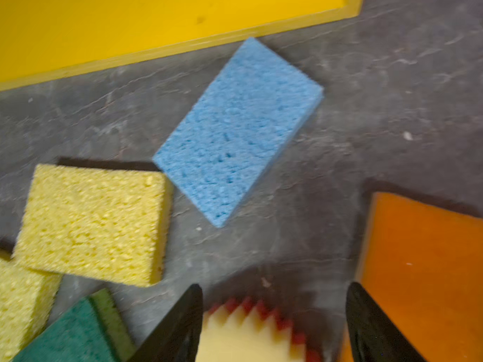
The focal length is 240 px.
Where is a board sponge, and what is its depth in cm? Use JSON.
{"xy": [260, 99], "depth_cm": 17.8}
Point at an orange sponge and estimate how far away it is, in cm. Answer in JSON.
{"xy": [433, 252], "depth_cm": 13.7}
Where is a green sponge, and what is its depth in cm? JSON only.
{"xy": [82, 348], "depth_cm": 16.0}
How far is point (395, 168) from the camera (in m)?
0.165
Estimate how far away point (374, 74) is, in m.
0.180
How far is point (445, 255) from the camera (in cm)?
13.6
